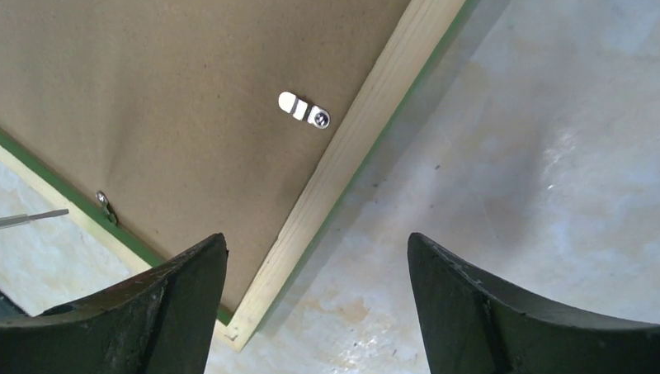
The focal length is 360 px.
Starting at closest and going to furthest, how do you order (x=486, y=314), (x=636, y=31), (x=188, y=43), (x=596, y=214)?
(x=486, y=314) → (x=636, y=31) → (x=596, y=214) → (x=188, y=43)

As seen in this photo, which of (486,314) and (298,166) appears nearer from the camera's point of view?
(486,314)

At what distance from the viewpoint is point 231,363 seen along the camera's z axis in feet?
0.846

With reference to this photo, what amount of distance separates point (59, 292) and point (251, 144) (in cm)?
28.5

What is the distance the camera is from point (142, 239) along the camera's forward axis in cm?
22.7

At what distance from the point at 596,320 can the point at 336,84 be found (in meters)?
0.114

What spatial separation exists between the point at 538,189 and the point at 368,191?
69mm

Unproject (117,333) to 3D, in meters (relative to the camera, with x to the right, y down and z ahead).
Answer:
(-0.041, 0.028, 0.067)

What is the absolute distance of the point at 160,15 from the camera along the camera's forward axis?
161 millimetres

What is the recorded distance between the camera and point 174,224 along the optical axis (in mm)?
210

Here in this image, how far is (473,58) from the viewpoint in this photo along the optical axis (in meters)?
0.131

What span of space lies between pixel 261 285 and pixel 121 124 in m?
0.118

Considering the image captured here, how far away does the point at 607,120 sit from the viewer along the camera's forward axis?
122 mm

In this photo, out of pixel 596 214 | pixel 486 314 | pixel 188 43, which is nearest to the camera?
pixel 486 314

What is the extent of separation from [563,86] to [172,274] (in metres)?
0.139

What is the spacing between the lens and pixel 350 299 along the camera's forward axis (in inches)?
7.61

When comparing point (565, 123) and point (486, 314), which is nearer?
point (486, 314)

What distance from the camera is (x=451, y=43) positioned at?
13.1 cm

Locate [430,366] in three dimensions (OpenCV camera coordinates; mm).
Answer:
(33, 60, 118)

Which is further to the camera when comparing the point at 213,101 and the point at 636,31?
the point at 213,101

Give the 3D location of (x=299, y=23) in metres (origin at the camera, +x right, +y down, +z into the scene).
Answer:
(-0.012, -0.064, 0.141)

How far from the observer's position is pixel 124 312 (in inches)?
2.77

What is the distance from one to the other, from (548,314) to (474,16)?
102 millimetres
